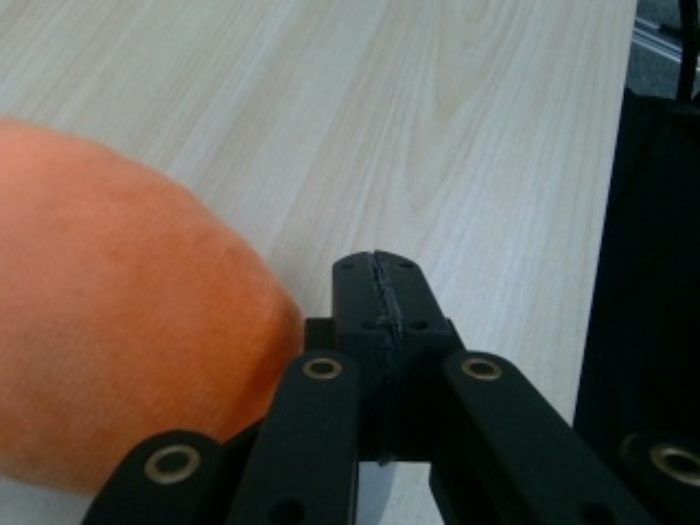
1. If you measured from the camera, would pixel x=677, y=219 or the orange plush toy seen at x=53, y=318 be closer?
orange plush toy seen at x=53, y=318
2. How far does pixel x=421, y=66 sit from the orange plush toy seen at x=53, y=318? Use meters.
0.158
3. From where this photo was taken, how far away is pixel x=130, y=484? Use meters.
0.052
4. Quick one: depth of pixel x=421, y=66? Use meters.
0.187
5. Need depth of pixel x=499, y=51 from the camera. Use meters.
0.198
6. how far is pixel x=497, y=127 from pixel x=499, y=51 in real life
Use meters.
0.039
